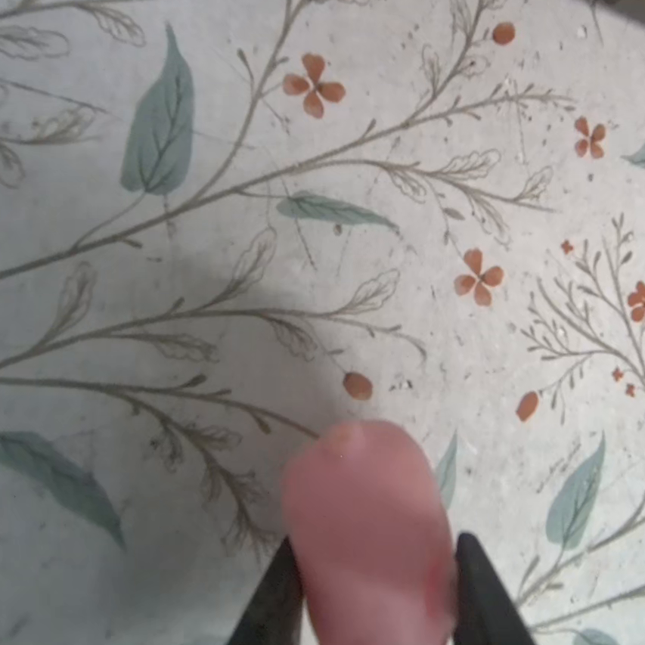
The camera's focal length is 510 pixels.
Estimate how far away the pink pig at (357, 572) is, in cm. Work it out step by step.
Real size ≈ 2.6 cm
Opposite edges: (302, 581), (453, 557)
Size in pixels = √((453 − 302)² + (581 − 557)²) = 153 px
Depth = focal length × real size ÷ size in pixels = 510 × 2.6 ÷ 153 = 8.7 cm
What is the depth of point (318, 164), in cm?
12.4
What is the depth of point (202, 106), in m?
0.115
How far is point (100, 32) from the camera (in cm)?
10.9
